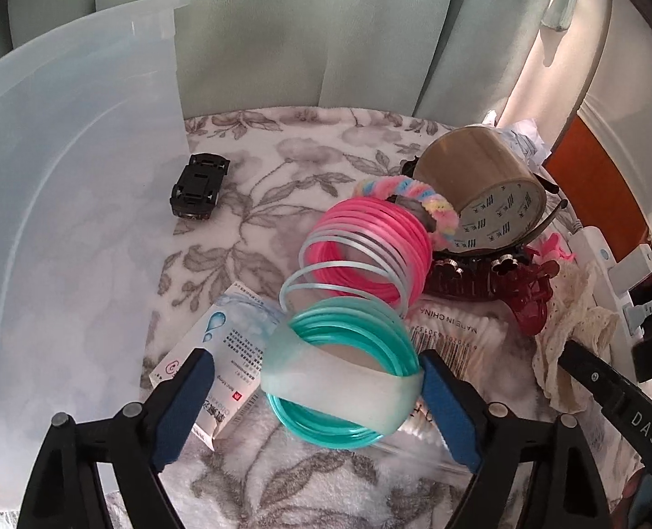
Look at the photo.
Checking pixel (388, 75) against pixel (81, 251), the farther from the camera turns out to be pixel (388, 75).
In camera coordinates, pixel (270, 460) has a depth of eleven centimetres.
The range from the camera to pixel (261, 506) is ten centimetres.
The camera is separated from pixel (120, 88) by fifteen centimetres.
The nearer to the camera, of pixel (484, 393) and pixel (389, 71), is pixel (484, 393).
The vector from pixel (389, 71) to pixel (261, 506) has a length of thirty-six centimetres.
